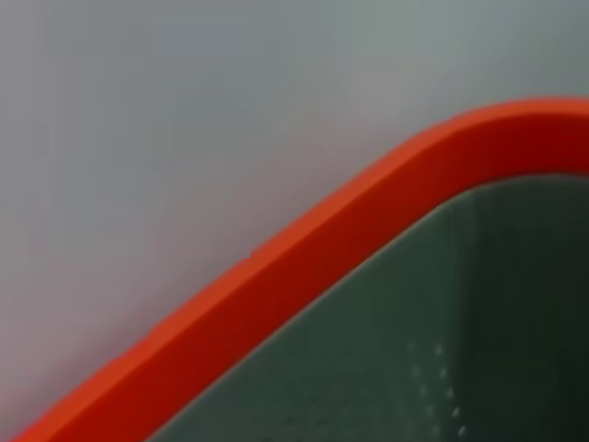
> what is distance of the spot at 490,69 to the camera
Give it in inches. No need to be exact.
roughly 14 in
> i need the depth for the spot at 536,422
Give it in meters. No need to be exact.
roughly 0.37 m
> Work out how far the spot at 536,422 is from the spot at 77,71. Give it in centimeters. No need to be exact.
roughly 22 cm
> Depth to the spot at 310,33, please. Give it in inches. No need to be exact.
roughly 12 in
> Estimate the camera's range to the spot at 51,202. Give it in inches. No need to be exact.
roughly 10 in
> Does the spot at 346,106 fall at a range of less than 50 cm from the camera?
yes
